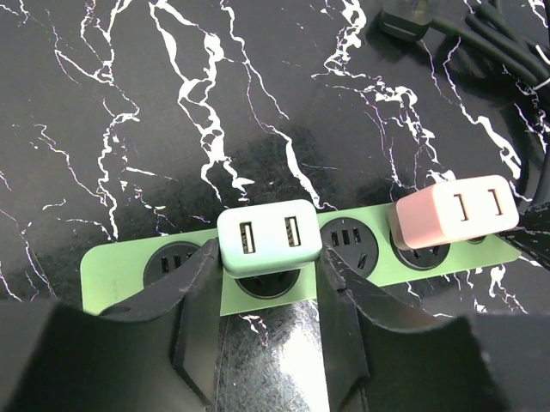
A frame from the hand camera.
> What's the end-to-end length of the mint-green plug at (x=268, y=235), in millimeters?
40 millimeters
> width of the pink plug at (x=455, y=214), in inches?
1.1 inches
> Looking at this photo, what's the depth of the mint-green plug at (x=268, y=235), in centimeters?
13.3 centimeters
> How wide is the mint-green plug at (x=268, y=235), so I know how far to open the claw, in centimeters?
2.8 centimeters
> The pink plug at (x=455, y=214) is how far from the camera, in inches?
5.7 inches
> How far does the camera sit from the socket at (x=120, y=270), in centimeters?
16.6 centimeters
